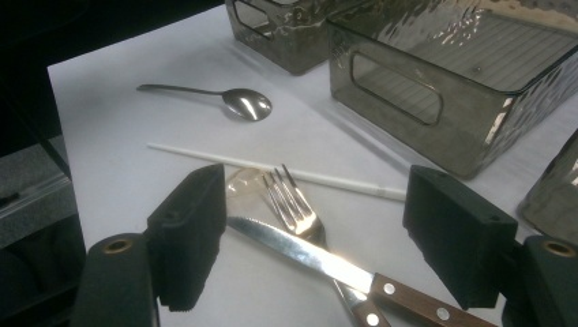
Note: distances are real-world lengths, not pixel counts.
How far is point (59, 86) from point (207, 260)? Straight line: 43.2 cm.
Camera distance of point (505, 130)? Point (505, 130) sits about 18.3 cm away.
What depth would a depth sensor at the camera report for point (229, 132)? It's about 28.1 cm away.
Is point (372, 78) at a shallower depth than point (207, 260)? Nope
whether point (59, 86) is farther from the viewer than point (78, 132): Yep
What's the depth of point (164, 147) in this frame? Point (164, 147) sits about 27.7 cm away.
